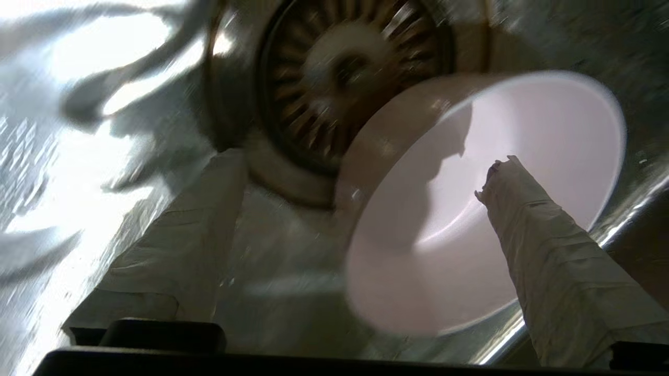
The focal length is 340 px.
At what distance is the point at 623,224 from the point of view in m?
0.238

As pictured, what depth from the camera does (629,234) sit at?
9.36 inches

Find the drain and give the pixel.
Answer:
[345, 73]
